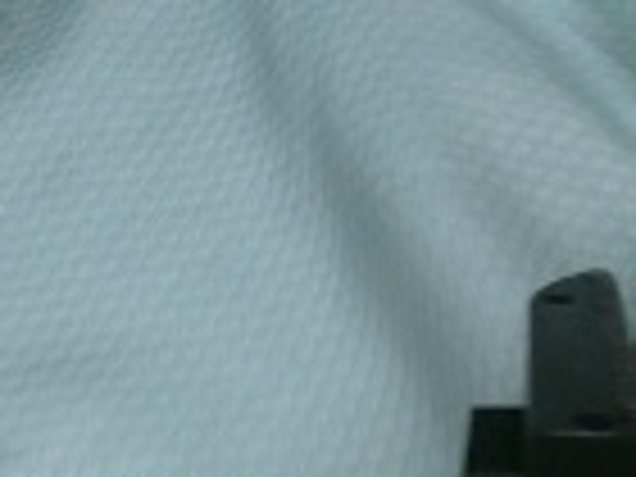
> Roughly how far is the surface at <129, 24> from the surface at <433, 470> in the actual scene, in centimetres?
Estimated: 10.1 centimetres.
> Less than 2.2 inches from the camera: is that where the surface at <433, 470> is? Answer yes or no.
No
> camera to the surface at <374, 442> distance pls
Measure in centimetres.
I'd estimate 12.2 centimetres.
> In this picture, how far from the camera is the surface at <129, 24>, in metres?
It's roughly 0.177 metres from the lens.
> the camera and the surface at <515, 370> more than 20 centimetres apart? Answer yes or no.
No
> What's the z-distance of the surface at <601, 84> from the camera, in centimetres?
It's roughly 14.6 centimetres from the lens.
